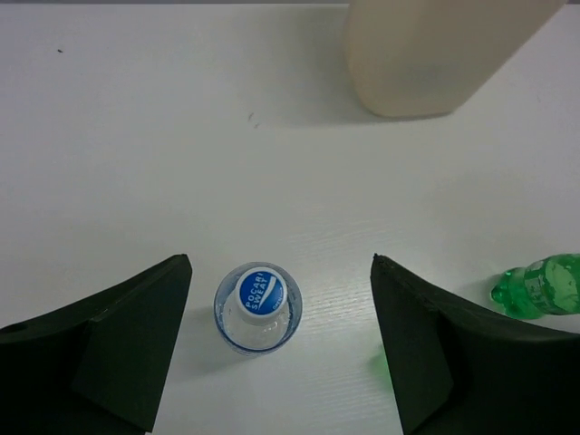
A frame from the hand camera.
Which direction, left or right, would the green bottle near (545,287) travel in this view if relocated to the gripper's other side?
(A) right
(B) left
(B) left
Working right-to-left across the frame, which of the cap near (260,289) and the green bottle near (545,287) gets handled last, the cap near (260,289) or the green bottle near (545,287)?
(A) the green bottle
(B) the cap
(B) the cap
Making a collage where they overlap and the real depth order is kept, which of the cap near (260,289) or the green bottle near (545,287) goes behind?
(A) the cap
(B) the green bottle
(B) the green bottle
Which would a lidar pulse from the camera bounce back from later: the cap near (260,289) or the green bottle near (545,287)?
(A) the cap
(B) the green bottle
(B) the green bottle
